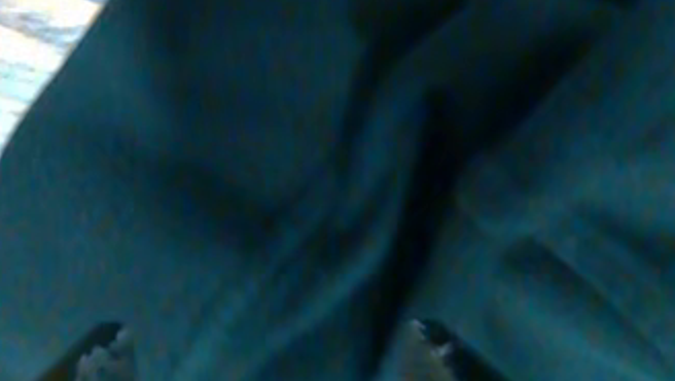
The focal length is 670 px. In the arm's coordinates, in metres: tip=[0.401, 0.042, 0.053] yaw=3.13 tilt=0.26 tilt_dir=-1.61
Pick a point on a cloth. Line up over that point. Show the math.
Cloth: pixel (377, 126)
Going straight down, the gripper lands at: (263, 223)
Offset right in the picture ≈ 0.025 m
Offset up in the picture ≈ 0.021 m
Picture right, in the arm's axes = (cos(yaw), sin(yaw)) = (cos(3.13), sin(3.13)) = (-1.000, 0.012)
Picture up, in the arm's axes = (-sin(yaw), cos(yaw)) = (-0.012, -1.000)
Move = offset right × picture right + offset up × picture up = 0.025 × (-1.000, 0.012) + 0.021 × (-0.012, -1.000) = (-0.025, -0.021) m
New position = tip + move = (0.401, 0.042) + (-0.025, -0.021) = (0.376, 0.021) m
Distance to move = √((-0.025)² + (-0.021)²) = 0.033 m
Lined up to begin with (within 0.02 m)? 0.033 ≥ 0.02, so no
